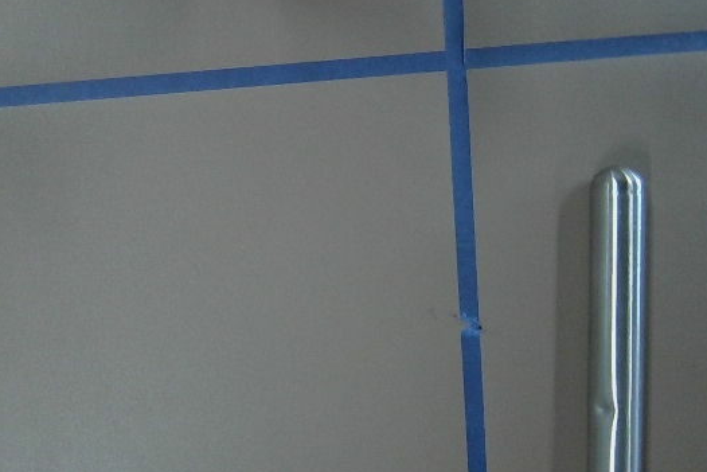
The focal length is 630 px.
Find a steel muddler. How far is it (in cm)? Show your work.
Location: (616, 352)
Endpoints: (589, 360), (647, 361)
Apparent span = sqrt((647 - 589)^2 + (361 - 360)^2) = 58 px
True span: about 2.8 cm
Depth = focal length * true span / apparent span = 630 * 2.8 / 58 = 30.4 cm
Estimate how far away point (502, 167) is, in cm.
31.5
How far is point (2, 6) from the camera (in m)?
0.313
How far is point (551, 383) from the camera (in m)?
0.325
